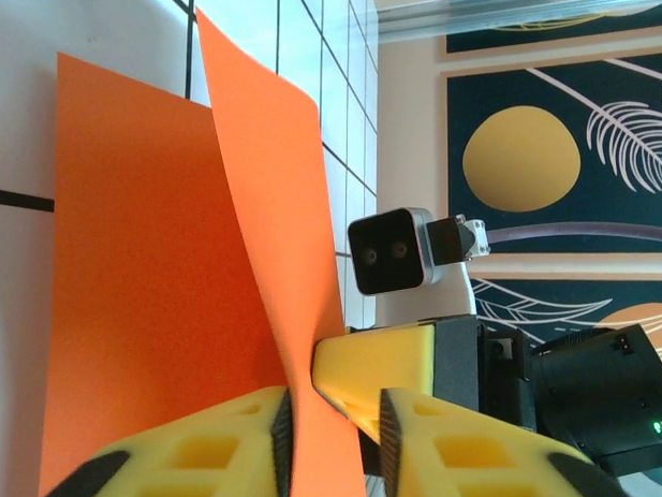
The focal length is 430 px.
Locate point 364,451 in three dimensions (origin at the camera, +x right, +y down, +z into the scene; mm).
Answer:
(15, 89, 185)

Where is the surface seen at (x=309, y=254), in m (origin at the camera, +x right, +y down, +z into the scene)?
(-0.007, 0.002, 0.141)

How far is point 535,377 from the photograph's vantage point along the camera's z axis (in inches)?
8.48

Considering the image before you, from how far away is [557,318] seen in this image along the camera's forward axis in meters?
0.659

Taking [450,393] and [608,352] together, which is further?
[608,352]

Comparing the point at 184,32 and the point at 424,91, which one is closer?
the point at 184,32

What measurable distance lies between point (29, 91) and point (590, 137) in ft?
2.454

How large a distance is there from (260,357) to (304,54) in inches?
10.33

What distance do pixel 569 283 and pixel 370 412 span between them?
25.21 inches

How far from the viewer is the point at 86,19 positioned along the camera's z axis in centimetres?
14.0

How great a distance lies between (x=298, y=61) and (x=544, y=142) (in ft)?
1.668

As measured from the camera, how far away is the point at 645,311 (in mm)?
628

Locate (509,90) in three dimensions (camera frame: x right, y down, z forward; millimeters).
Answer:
(295, -262, 701)

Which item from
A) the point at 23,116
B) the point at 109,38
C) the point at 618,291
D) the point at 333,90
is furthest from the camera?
the point at 618,291

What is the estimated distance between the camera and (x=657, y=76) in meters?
0.647

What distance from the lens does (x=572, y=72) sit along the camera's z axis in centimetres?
67.9

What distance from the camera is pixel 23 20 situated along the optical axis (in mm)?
120

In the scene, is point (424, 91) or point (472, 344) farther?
point (424, 91)

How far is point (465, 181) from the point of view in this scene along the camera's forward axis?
706 mm

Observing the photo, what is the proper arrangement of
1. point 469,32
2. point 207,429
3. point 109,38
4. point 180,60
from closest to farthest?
point 207,429 → point 109,38 → point 180,60 → point 469,32

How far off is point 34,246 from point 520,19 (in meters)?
0.786

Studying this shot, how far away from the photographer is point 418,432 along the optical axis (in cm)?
7.0

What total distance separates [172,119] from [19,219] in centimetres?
7.6
